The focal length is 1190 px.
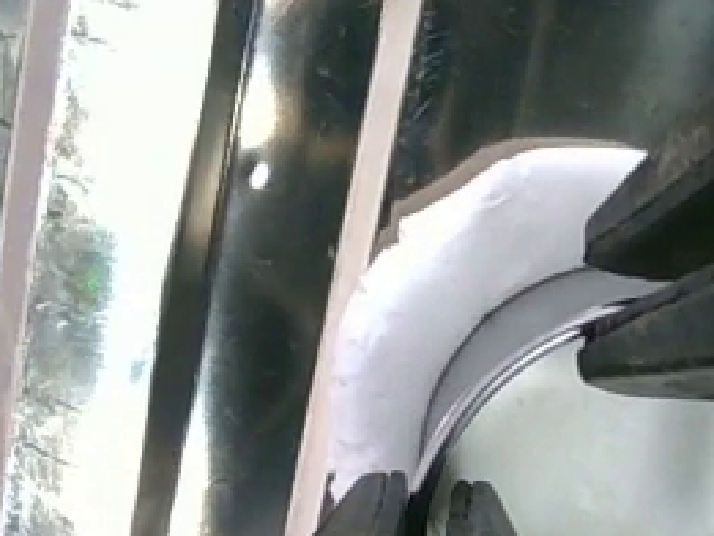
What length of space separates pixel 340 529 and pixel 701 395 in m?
0.040

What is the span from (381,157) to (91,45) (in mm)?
39

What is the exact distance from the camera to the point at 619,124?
16.2 centimetres

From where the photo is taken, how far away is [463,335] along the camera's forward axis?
0.160 meters

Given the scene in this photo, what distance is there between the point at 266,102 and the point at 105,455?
5.3 cm

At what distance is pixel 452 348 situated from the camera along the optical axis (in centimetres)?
16.0

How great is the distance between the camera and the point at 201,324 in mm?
163

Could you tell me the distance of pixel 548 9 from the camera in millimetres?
158

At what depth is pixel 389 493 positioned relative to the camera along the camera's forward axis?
0.134 meters

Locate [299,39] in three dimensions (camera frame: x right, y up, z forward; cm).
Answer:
(-0.7, 2.9, 15.7)

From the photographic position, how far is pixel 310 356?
164mm

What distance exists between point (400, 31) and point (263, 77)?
19 millimetres

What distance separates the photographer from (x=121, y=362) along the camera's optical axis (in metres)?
0.164

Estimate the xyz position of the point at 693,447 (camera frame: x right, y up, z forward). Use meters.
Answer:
(0.048, -0.026, 0.165)

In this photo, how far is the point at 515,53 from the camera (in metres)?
0.159

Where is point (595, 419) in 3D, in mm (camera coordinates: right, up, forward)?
(34, -21, 163)

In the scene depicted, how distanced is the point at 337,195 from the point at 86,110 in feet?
0.111
